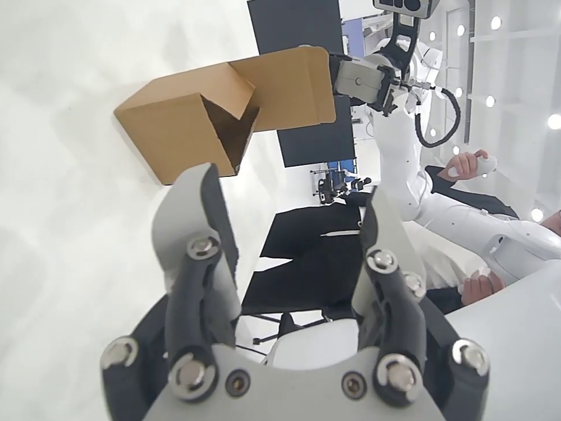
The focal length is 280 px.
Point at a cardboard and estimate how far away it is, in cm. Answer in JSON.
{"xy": [186, 120], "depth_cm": 22.4}
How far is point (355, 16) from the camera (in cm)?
663.1
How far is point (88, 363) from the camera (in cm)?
17.5
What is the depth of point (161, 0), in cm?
30.4
